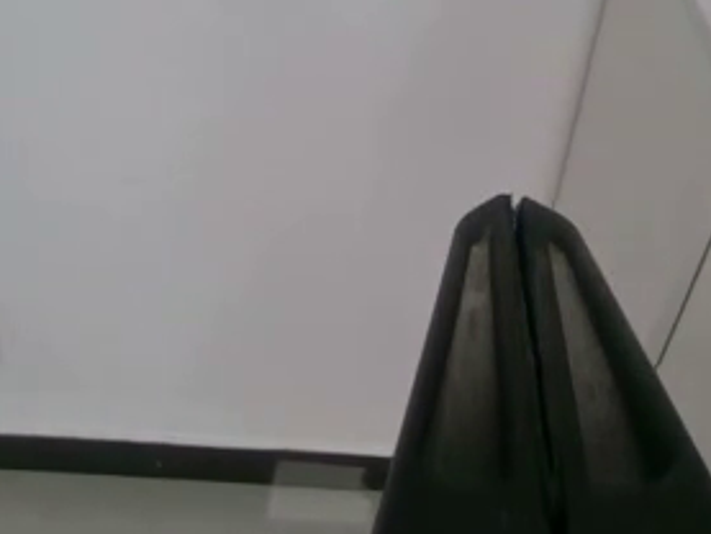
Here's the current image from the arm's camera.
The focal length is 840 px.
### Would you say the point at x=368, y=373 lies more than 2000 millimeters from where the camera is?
Nope.

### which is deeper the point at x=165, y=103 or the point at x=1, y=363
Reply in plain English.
It's the point at x=1, y=363.

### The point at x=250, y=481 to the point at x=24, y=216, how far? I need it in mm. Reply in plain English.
Roughly 449 millimeters in a straight line.

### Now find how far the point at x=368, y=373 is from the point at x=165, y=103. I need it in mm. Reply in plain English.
approx 370 millimeters

